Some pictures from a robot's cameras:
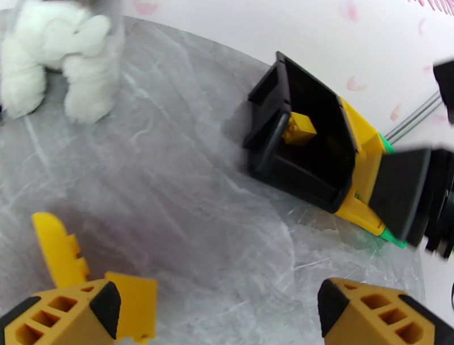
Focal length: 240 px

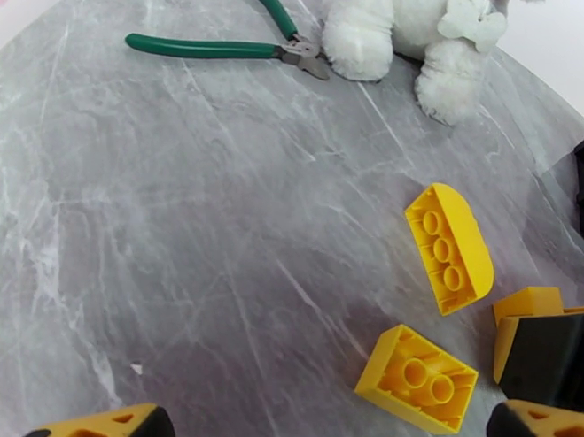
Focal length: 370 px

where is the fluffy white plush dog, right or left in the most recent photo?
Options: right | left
right
